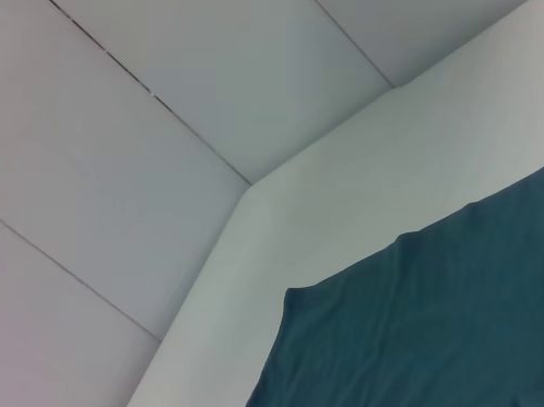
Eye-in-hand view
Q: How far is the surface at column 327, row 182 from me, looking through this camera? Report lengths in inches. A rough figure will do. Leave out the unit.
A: 39
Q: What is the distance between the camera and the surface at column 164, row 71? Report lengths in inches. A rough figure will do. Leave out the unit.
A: 46
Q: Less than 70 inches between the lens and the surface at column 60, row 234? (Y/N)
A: Y
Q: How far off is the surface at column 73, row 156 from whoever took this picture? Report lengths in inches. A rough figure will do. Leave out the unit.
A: 43
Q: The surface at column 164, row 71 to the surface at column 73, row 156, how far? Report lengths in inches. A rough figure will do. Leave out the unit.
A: 9
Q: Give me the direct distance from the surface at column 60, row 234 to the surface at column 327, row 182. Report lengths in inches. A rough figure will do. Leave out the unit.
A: 17
